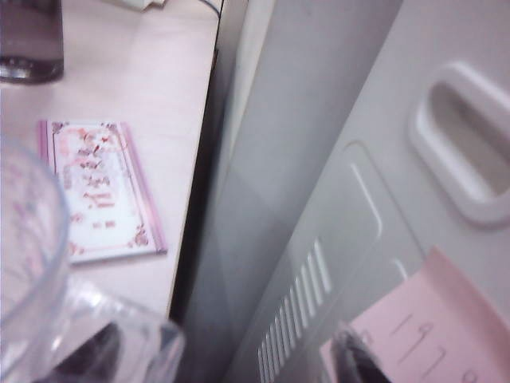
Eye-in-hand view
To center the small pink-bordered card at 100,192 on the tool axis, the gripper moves 92 mm left and 30 mm down.
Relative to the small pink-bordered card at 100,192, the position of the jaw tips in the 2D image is lower.
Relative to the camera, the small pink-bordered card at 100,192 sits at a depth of 225 mm.
